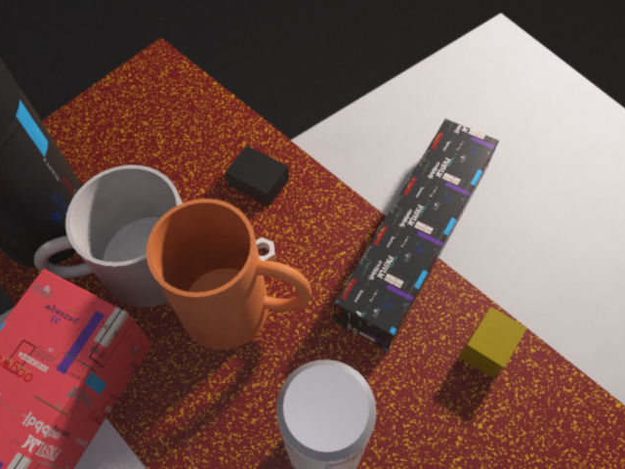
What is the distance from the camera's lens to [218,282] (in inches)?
19.42

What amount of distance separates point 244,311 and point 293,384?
0.108 metres

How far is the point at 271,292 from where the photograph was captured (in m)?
0.493

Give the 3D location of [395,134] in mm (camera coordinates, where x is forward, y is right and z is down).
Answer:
(567, 77, -93)

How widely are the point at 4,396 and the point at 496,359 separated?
1.101 ft

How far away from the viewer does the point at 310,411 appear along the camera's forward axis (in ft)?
1.040

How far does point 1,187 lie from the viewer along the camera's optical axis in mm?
404

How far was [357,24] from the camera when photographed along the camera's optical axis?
191.6 cm

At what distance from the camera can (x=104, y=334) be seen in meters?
0.401

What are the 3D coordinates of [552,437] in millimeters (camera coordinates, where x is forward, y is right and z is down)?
(439, 170, 144)

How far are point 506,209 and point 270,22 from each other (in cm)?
157.5

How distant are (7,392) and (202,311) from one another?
138mm

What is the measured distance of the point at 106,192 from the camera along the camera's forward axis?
1.546ft

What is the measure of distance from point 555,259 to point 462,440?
0.169m

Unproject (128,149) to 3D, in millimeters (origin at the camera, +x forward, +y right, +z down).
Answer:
(563, -175, -81)

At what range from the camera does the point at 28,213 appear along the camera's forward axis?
1.442ft

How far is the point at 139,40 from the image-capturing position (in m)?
1.904

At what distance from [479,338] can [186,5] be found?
1825 mm
